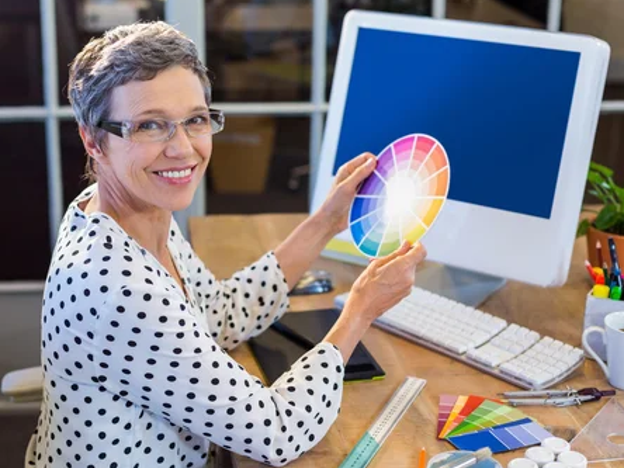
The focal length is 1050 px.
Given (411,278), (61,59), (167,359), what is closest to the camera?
(167,359)

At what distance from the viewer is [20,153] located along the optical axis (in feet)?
9.16

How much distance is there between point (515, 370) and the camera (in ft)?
5.37

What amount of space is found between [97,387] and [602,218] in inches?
40.9

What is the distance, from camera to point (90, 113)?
4.80 ft

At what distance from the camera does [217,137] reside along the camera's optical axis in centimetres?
298

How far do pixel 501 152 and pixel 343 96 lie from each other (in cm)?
35

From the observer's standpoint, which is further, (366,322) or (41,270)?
(41,270)

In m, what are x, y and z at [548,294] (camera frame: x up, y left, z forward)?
(-0.11, -0.44, 1.97)

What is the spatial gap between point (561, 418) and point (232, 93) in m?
1.65

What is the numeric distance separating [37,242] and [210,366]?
5.58 ft

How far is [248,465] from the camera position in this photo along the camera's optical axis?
141 cm

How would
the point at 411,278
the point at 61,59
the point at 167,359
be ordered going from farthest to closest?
the point at 61,59 > the point at 411,278 > the point at 167,359

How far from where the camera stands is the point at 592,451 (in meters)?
1.43

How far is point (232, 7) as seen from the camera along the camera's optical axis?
2846 millimetres

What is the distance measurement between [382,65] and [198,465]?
0.85 metres

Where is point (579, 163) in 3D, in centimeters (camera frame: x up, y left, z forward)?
(12, -44, 176)

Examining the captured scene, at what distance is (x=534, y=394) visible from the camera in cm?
158

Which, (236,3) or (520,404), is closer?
(520,404)

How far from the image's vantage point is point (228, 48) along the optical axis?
114 inches

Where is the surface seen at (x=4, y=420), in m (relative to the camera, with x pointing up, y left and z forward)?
(-0.53, 0.87, 2.95)

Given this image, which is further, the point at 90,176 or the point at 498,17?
the point at 498,17

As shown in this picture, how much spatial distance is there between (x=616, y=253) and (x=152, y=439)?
91 centimetres
